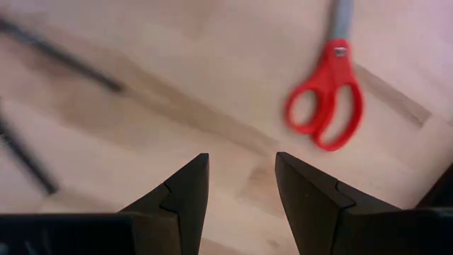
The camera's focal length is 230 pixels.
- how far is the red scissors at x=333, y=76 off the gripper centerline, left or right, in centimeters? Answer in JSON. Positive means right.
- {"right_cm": 6.3}
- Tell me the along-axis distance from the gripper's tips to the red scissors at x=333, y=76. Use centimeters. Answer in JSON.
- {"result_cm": 6.3}
